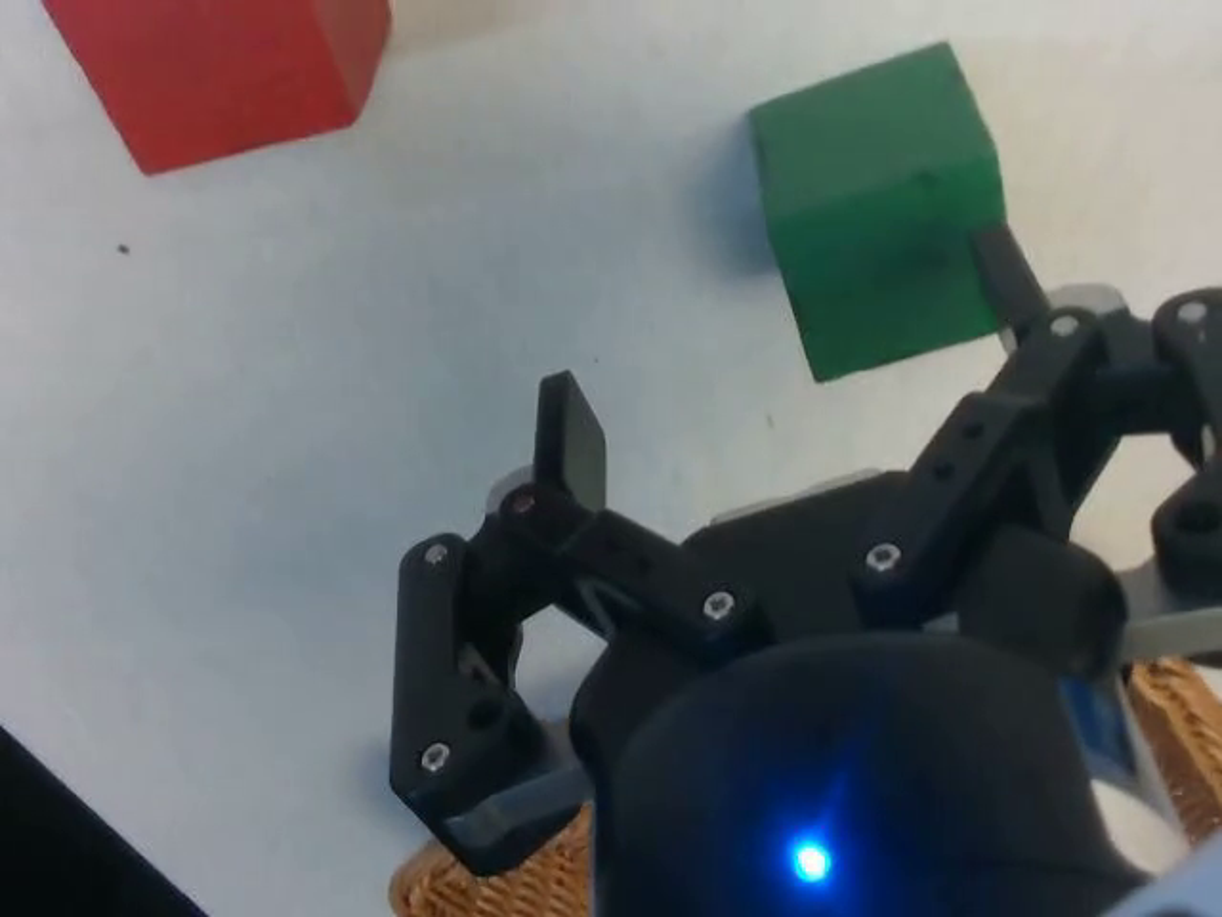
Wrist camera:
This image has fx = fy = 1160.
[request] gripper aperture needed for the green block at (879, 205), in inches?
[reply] 1.9in
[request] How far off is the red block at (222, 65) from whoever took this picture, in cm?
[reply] 22.5cm
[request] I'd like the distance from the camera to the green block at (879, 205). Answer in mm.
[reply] 243mm
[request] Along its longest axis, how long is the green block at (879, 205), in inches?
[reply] 2.7in
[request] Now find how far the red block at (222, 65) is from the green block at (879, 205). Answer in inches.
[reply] 5.3in
